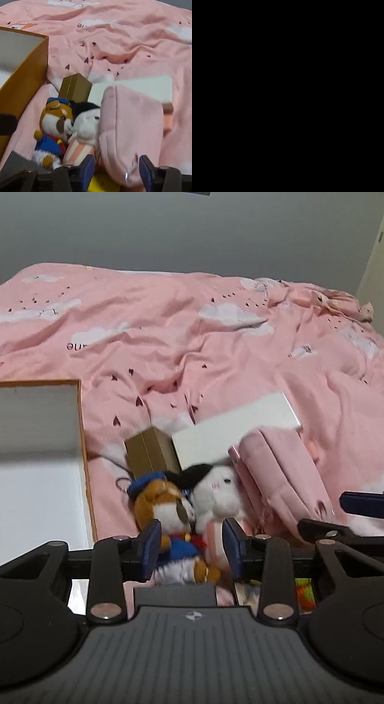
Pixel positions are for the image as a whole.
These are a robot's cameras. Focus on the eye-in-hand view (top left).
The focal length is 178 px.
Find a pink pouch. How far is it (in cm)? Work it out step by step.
Pixel: (132, 127)
Edges: (125, 186), (135, 91)
Size in pixels = √((135 - 125)² + (186 - 91)²) = 96 px
Real size ≈ 12.2 cm
Depth = focal length · real size / size in pixels = 178 · 12.2 / 96 = 22.6 cm
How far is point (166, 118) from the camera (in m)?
0.265
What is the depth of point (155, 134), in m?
0.231
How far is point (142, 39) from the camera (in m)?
0.491
